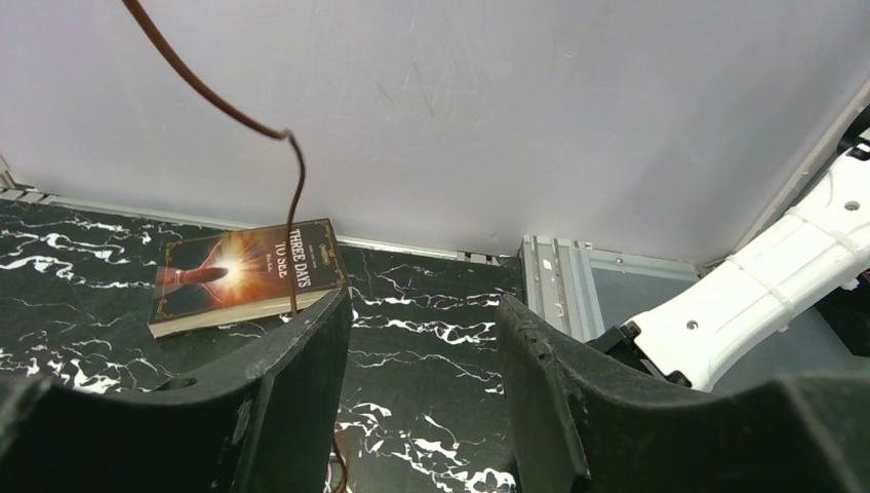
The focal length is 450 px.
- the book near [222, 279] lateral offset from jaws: 23.2 centimeters to the left
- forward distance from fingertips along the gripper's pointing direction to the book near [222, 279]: 21.5 centimeters
